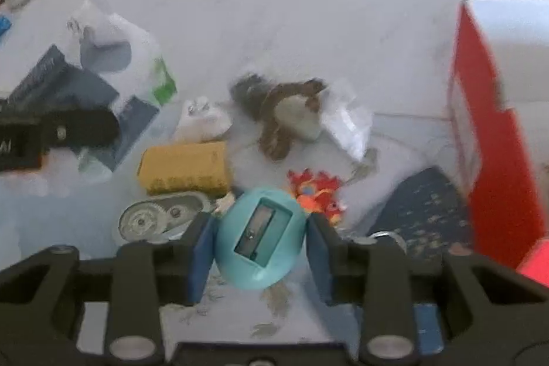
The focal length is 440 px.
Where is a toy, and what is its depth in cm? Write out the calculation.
Pixel: (316, 192)
Opposite edges: (287, 175), (344, 206)
Size in pixels = √((344 − 287)² + (206 − 175)²) = 65 px
Actual size ≈ 5.1 cm
Depth = focal length × actual size ÷ size in pixels = 440 × 5.1 ÷ 65 = 34.5 cm
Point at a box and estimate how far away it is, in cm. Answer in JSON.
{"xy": [537, 68], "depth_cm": 33.3}
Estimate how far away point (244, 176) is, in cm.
36.1
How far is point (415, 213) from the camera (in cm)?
30.9
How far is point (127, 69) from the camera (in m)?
0.19
